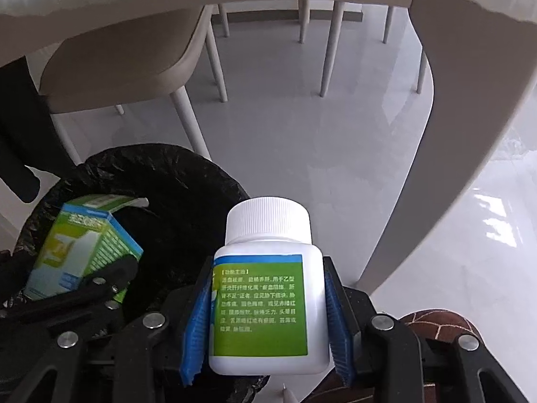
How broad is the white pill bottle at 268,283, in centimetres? 3.8 cm
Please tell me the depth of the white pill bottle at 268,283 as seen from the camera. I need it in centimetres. 9.5 cm
